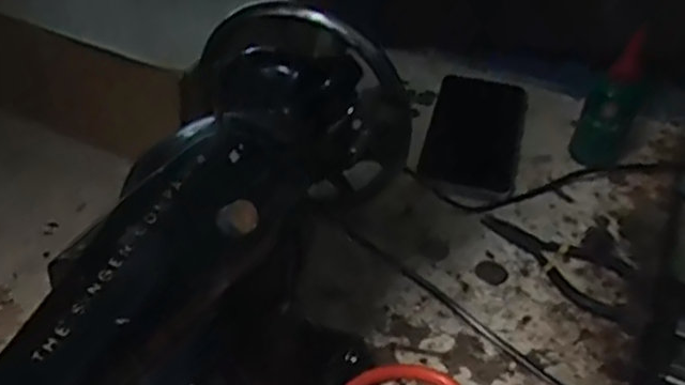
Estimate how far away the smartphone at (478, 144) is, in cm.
68.3
